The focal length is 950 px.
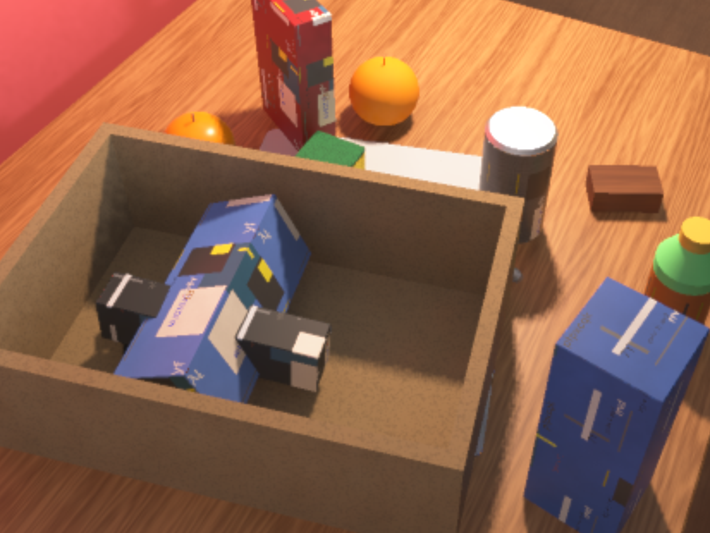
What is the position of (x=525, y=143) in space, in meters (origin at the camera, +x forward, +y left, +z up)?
(0.823, -0.149, 0.108)

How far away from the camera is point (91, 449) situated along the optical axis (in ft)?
2.422

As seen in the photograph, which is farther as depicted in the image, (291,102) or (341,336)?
(291,102)

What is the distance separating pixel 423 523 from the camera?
2.238 ft

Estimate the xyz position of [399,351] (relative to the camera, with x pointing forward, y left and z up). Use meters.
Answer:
(0.826, -0.039, -0.073)

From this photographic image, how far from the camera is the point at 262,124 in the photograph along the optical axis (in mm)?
1038

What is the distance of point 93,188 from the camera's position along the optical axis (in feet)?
2.752

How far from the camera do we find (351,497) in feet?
2.242

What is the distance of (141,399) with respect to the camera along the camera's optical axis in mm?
662

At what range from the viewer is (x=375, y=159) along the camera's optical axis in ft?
3.264

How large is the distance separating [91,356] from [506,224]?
36.9cm

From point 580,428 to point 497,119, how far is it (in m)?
0.322

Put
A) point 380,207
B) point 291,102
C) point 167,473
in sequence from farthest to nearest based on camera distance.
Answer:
1. point 291,102
2. point 380,207
3. point 167,473

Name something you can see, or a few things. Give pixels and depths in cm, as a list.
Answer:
- block (624, 188): 92.2 cm
- box (611, 408): 59.6 cm
- bottle (688, 270): 76.2 cm

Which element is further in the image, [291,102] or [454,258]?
[291,102]

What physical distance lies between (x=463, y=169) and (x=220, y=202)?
262mm

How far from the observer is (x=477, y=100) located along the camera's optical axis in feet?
3.479

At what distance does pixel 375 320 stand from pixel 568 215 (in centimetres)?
23.4
